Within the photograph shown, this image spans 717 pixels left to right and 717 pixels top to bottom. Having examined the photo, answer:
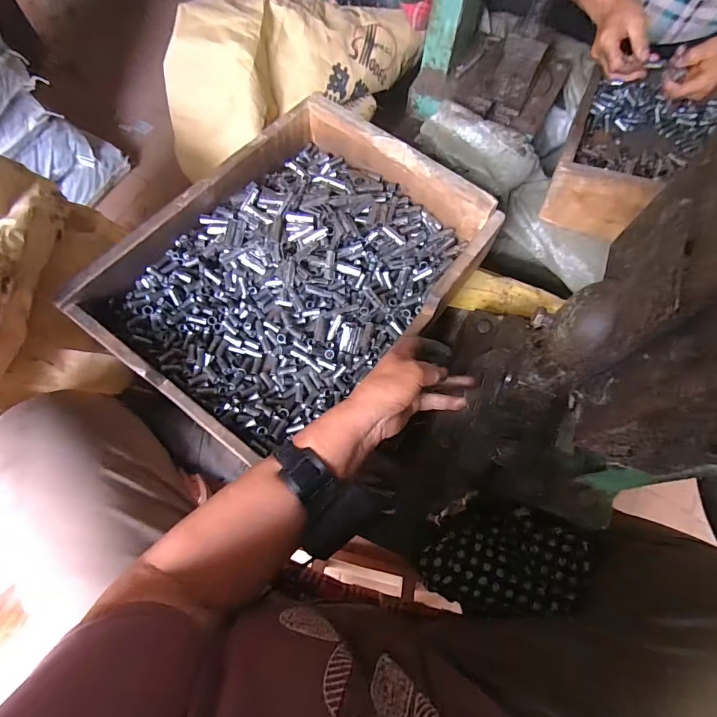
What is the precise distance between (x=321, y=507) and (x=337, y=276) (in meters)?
0.327

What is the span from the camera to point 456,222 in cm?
57.3

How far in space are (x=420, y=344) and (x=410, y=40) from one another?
750 mm

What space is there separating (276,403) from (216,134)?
56.8 centimetres

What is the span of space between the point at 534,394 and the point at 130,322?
483mm

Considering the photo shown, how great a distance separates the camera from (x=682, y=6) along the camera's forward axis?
26.86 inches

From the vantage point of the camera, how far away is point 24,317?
1.505 feet

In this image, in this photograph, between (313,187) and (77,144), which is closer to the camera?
(313,187)

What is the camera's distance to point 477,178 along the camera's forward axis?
2.010 ft

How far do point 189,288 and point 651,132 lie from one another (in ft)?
2.482

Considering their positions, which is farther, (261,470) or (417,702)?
(261,470)

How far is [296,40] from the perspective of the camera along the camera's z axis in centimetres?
76.7

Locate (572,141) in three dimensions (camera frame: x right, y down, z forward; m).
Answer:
(0.303, -0.307, 0.580)

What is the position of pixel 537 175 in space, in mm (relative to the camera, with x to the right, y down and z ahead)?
(286, -292, 655)

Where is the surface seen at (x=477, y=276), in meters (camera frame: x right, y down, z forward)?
(0.178, -0.123, 0.612)

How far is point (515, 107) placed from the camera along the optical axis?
647mm

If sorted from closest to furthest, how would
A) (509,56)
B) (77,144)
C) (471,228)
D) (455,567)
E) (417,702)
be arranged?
(417,702)
(455,567)
(471,228)
(509,56)
(77,144)

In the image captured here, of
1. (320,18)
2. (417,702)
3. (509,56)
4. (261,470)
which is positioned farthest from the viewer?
(320,18)

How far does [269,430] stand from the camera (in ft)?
1.586

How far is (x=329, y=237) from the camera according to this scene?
1.834 ft

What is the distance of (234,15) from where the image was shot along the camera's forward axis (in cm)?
70.8

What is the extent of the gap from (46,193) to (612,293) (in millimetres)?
619

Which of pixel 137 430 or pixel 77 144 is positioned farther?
pixel 77 144
